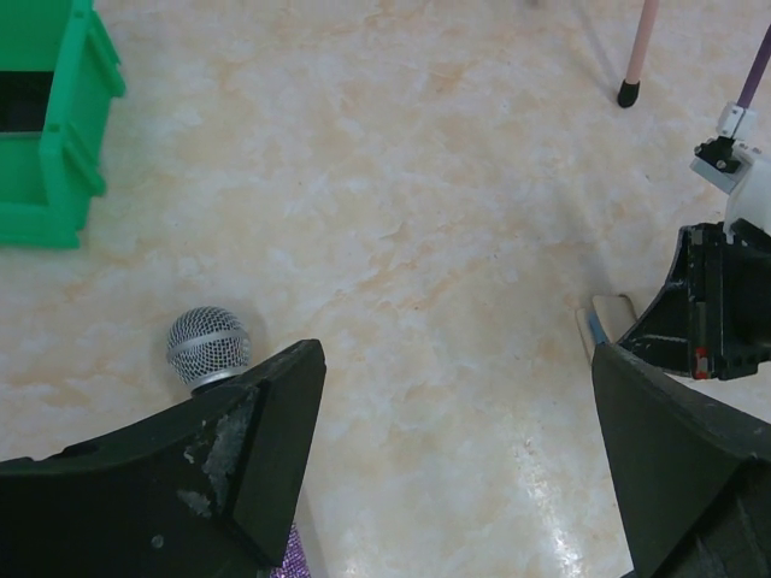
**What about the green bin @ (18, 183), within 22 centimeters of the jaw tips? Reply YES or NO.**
NO.

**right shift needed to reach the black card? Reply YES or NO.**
NO.

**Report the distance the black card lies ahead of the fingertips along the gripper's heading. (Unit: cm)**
26.9 centimeters forward.

